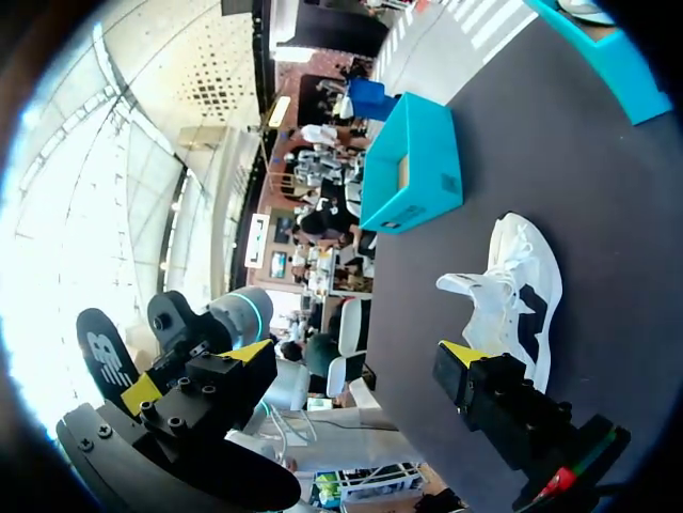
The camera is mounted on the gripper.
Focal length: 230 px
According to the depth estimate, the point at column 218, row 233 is 5.8 metres from the camera.
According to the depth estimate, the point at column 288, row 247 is 6.6 metres from the camera.
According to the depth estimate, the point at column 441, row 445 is 0.4 metres from the camera.
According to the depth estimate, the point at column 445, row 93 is 1.7 metres from the camera.
